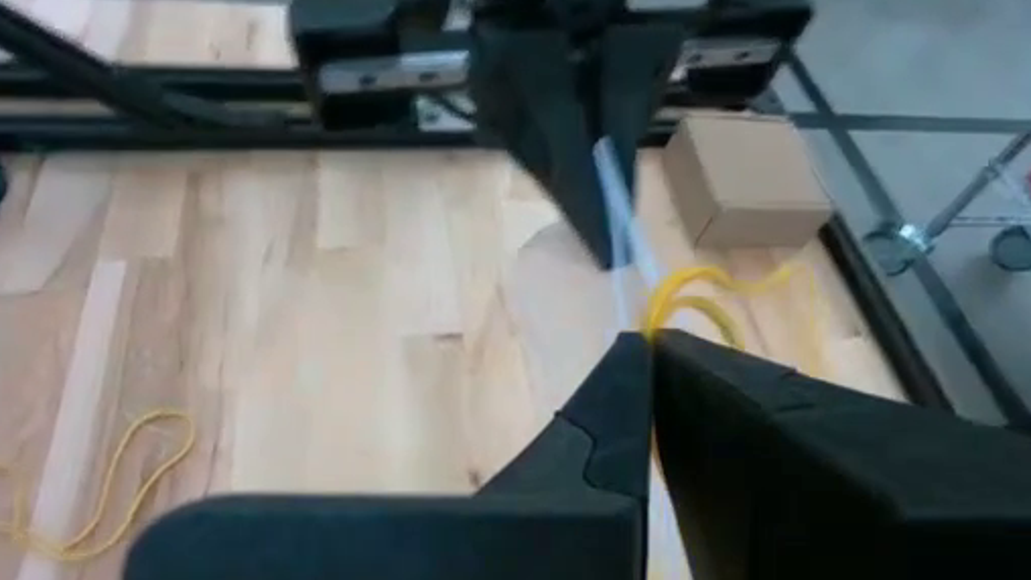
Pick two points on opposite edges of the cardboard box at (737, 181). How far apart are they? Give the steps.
Actual span ≈ 12.4 cm
Edge pixels: (666, 181), (818, 181)
Span in the image = 818 - 666 = 152 px
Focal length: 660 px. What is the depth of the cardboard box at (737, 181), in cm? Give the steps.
Depth = focal length · actual span / span in the image = 660 · 12.4 / 152 = 53.8 cm
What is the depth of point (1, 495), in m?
0.322
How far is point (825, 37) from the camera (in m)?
2.278
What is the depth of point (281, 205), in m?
0.465
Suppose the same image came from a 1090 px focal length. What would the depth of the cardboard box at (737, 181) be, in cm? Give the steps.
Depth = focal length · actual span / span in the image = 1090 · 12.4 / 152 = 88.9 cm
